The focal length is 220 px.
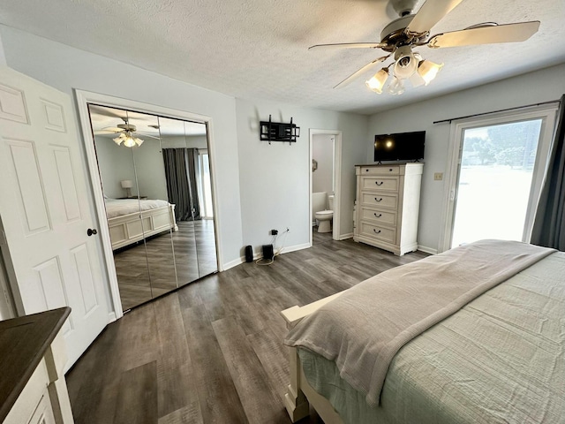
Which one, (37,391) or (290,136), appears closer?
(37,391)

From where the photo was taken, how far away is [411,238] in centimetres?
359

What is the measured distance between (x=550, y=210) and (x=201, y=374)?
3606 mm

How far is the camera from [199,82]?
2.45 m

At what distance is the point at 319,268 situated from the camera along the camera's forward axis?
3137mm

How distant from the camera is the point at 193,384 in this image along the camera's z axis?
1.46 meters

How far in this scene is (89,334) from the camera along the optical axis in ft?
5.90

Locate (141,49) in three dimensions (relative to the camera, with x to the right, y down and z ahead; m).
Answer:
(-1.12, -1.28, 1.77)

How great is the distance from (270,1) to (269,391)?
92.5 inches

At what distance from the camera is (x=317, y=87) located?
2.67 meters

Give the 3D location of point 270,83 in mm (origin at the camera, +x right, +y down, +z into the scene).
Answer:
(-135, -1456, 2531)

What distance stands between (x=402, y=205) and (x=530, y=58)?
6.26 feet

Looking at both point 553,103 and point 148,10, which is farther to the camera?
point 553,103

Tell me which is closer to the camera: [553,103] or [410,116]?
[553,103]

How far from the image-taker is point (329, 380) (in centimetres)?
97

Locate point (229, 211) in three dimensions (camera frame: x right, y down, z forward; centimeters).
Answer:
(-72, -1, 307)

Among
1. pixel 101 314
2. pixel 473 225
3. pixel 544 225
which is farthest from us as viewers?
pixel 473 225

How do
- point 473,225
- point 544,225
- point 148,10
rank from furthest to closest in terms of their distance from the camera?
1. point 473,225
2. point 544,225
3. point 148,10

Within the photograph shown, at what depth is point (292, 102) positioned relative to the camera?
3.26 m

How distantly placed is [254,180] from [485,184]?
309cm

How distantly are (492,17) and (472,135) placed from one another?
1896mm

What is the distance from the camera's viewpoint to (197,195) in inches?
107

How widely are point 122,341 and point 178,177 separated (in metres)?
1.61
